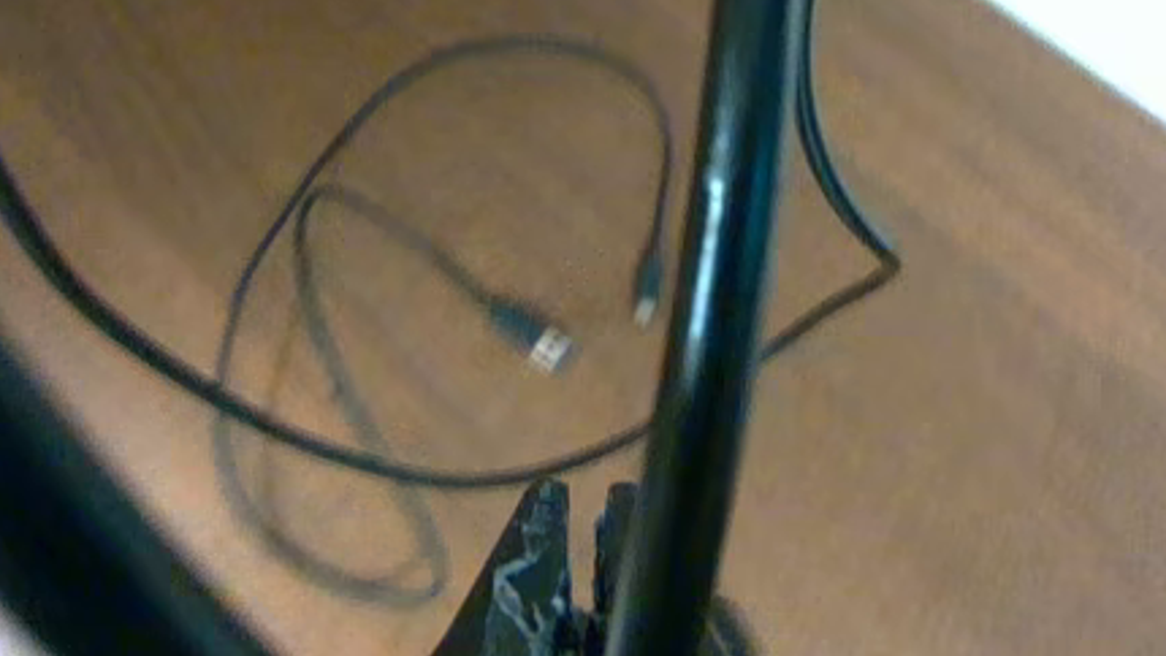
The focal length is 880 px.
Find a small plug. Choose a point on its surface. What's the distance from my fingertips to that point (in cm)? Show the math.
Where the fingertips would meet: pixel (599, 530), depth ≈ 9.5 cm
Small plug: pixel (530, 329), depth ≈ 41.3 cm
Ahead = object depth − fingertip depth = 41.3 − 9.5 = 31.8 cm
Right of the fingertips ≈ -3.5 cm
Down from the fingertips ≈ 1.8 cm
Total distance = √(ahead² + right² + down²) = √(31.8² + (-3.5)² + 1.8²) = 32.0 cm
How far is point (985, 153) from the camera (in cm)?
47.6
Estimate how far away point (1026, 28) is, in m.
0.514
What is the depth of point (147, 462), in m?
0.377
